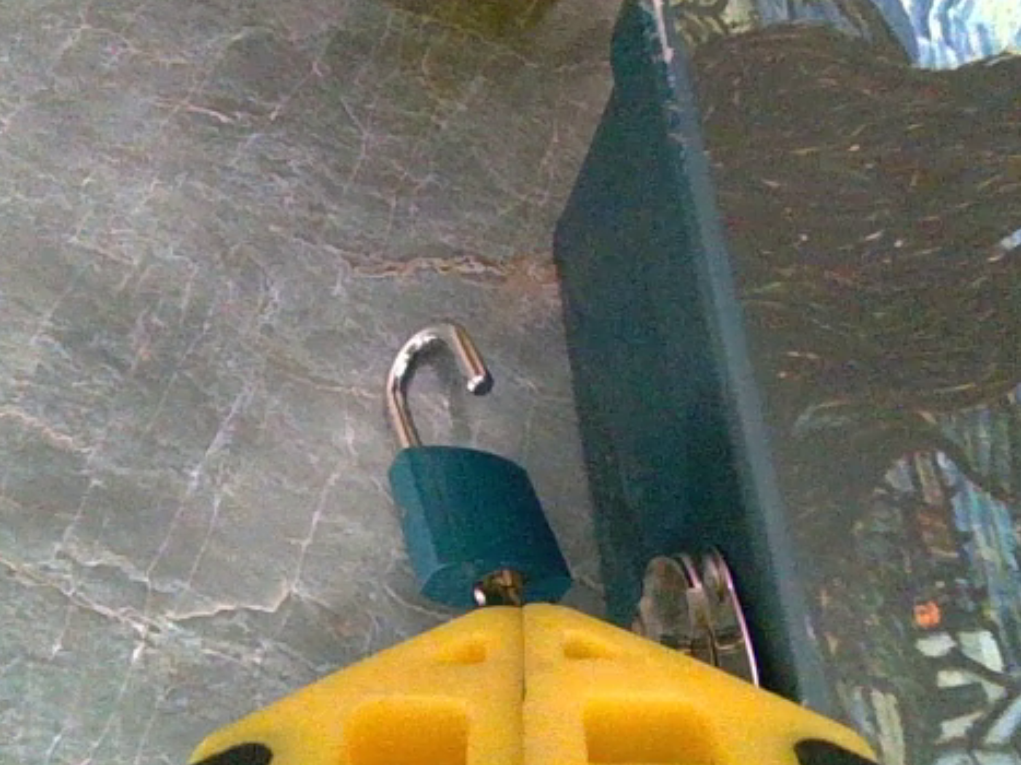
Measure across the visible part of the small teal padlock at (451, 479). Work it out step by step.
Physical size ≈ 1.9 cm
Opposite edges: (395, 502), (503, 459)
Size in pixels = √((503 - 395)² + (502 - 459)²) = 116 px
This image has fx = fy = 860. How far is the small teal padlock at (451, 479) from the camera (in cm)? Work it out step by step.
Distance from the camera = focal length × physical size / size in pixels = 860 × 1.9 / 116 = 14.1 cm
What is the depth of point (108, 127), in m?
0.163
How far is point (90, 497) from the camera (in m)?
0.141
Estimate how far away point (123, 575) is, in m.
0.138
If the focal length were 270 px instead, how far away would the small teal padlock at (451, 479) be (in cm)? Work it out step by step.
Distance from the camera = focal length × physical size / size in pixels = 270 × 1.9 / 116 = 4.4 cm
